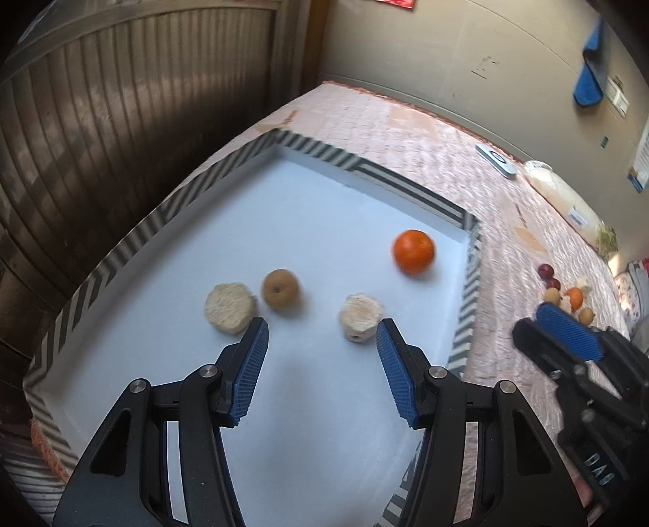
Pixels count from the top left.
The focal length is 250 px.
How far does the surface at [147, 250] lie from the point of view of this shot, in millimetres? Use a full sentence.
The range from the camera to the surface at [147, 250] is 150mm.

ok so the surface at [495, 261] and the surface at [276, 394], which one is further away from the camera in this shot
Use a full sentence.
Of the surface at [495, 261] and the surface at [276, 394], the camera is farther from the surface at [495, 261].

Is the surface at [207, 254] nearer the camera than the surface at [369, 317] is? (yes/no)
No.

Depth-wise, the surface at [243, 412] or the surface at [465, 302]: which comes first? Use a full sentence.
Checking the surface at [243, 412] against the surface at [465, 302], the one with less depth is the surface at [243, 412].

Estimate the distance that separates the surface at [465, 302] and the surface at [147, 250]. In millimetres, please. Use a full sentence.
The surface at [465, 302] and the surface at [147, 250] sit about 237mm from each other.

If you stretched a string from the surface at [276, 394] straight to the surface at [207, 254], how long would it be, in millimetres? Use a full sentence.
The 3D distance between the surface at [276, 394] and the surface at [207, 254] comes to 112mm.

